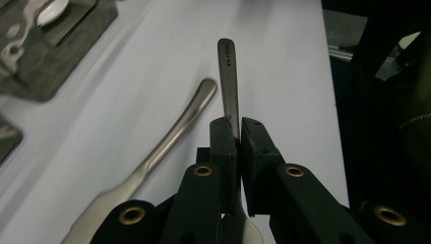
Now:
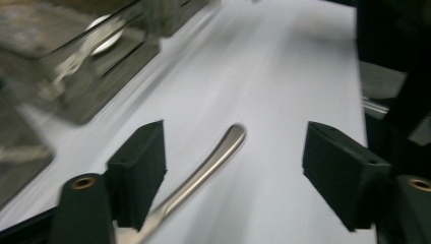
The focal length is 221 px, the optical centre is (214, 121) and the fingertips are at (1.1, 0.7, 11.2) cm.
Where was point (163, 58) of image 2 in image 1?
[122, 22]
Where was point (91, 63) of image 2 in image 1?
[43, 36]
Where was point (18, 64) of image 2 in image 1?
out of view
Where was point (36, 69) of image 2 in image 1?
out of view
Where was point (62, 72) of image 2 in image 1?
[7, 46]
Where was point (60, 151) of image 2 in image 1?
[29, 129]
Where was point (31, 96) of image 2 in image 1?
out of view
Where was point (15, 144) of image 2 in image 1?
out of view
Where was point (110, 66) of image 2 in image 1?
[63, 35]
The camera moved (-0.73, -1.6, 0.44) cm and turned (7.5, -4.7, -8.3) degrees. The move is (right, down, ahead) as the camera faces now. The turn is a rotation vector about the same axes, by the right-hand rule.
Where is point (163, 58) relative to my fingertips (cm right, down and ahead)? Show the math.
Same point in image 1: (122, 22)
Lens distortion: small
Corrected for the turn = (122, 22) rotated by (-7.5, 4.7, 8.3) degrees = (158, 47)
Shift in y = 47 - 58 = -11 px
Pixels from centre = 47 - 121 = -74 px
Depth = (focal length × move down - pixels from centre × move ahead) / shift = (221 × (-1.6) - (-74) × 0.44) / (-11) = (-353.6 - (-32.56)) / (-11) = -321.04 / (-11) = 29.2 cm
Right of the camera = (x - centre x) × depth / focal length = (163 - 214) × 29.2 / 221 = -6.7 cm
Down from the camera = (y - centre y) × depth / focal length = (58 - 121) × 29.2 / 221 = -8.3 cm
Offset = (right, down, depth) - fingertips = (-6.7, -8.3, 29.2) - (1.1, 0.7, 11.2) = (-7.8, -9.0, 18.0) cm
If I closed now, would that point be between the fingertips? no
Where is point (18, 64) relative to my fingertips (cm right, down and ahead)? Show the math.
Same point in image 1: out of view, so can't triangulate
Depth by eye ≈ 15.7 cm
Right of the camera ≈ -14.1 cm
Down from the camera ≈ -4.1 cm
Offset = (right, down, depth) - fingertips = (-14.1, -4.1, 15.7) - (1.1, 0.7, 11.2) = (-15.2, -4.8, 4.5) cm
If I closed now, would that point be between the fingertips? no
